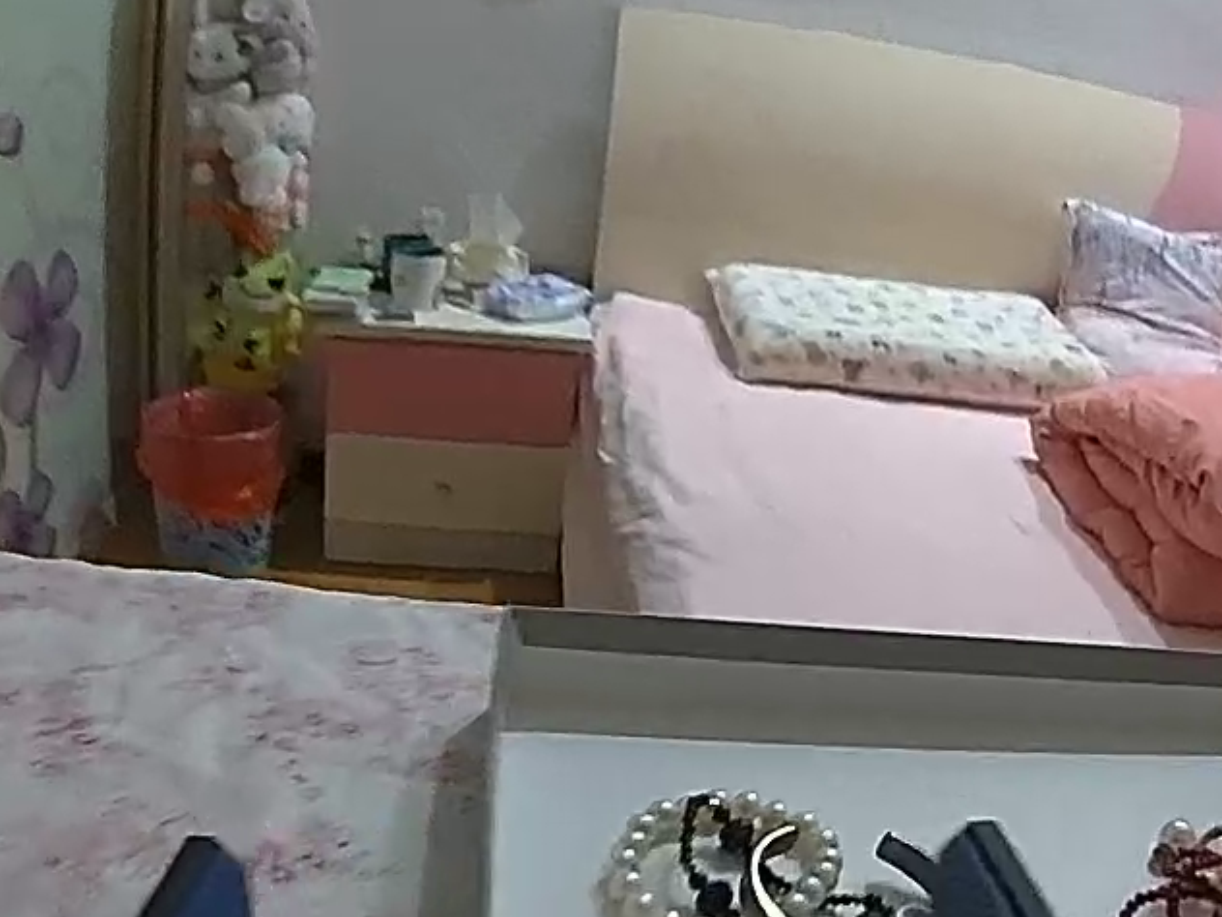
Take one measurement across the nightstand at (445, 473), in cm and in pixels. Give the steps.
Actual span ≈ 46.7 cm
Endpoints: (442, 565), (452, 306)
Span in the image = √((452 - 442)² + (565 - 306)²) = 259 px
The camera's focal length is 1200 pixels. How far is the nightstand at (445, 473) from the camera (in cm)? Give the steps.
Distance = focal length · actual span / span in the image = 1200 · 46.7 / 259 = 216.4 cm
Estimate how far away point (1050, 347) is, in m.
1.959
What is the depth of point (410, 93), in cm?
216.2
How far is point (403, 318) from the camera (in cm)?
202.1
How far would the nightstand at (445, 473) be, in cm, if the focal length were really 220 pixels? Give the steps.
Distance = focal length · actual span / span in the image = 220 · 46.7 / 259 = 39.7 cm
